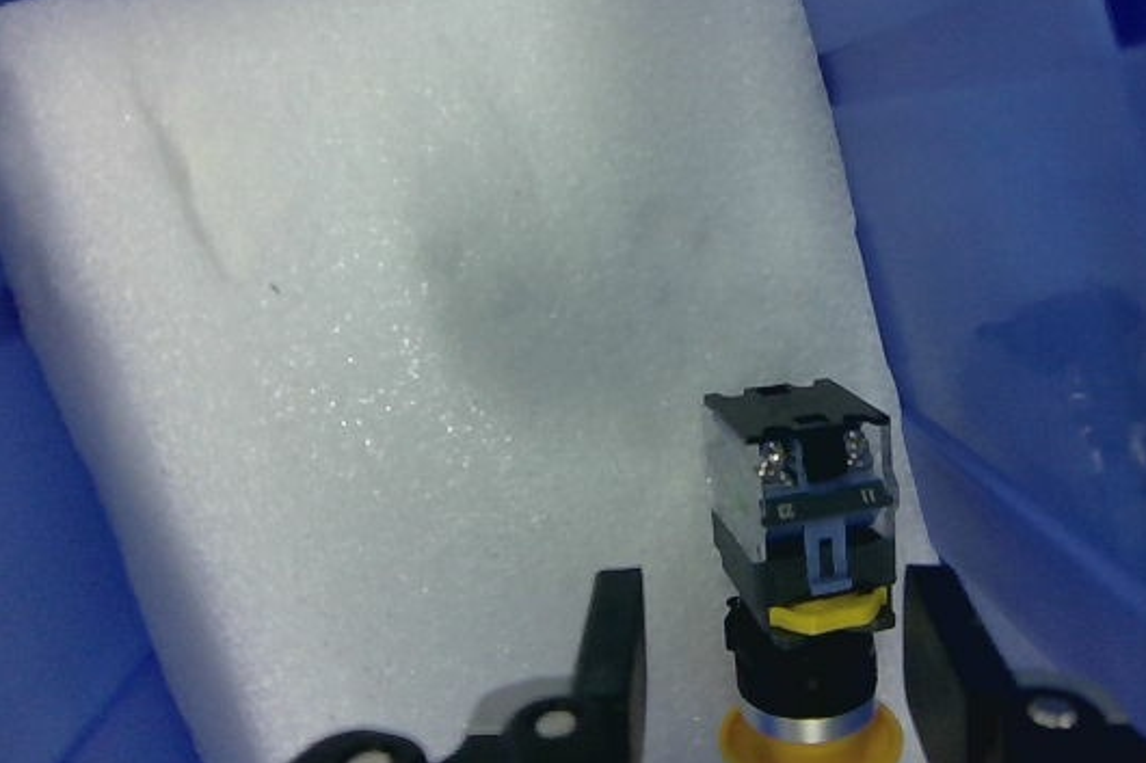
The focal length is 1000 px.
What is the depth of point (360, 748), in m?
0.104
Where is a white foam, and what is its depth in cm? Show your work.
Location: (407, 206)
Endpoints: (85, 454), (862, 270)
Size in the image = √((862 - 85)² + (454 - 270)²) = 798 px
Physical size ≈ 16.9 cm
Depth = focal length × physical size / size in the image = 1000 × 16.9 / 798 = 21.2 cm
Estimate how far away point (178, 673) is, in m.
0.213
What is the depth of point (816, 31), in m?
0.213
